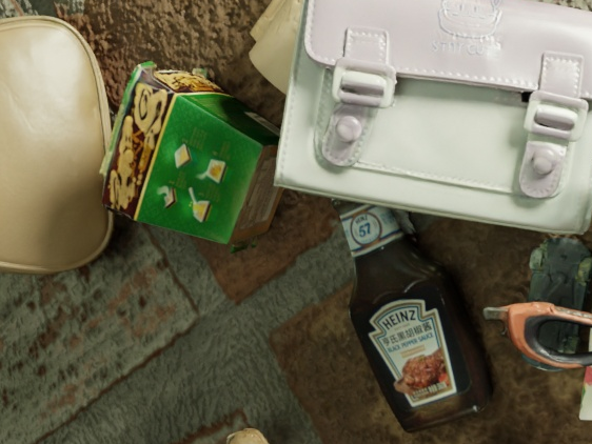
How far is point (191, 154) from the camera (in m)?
0.67
